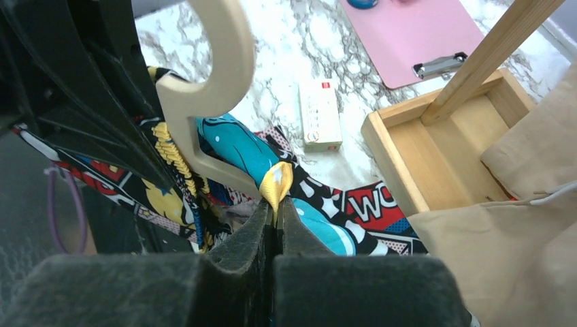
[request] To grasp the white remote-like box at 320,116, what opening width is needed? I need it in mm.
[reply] 55
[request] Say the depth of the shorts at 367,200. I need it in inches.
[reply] 15.0
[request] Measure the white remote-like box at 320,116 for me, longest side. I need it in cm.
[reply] 11.4
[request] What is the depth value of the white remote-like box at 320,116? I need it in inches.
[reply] 17.5
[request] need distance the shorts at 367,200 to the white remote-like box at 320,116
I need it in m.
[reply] 0.145
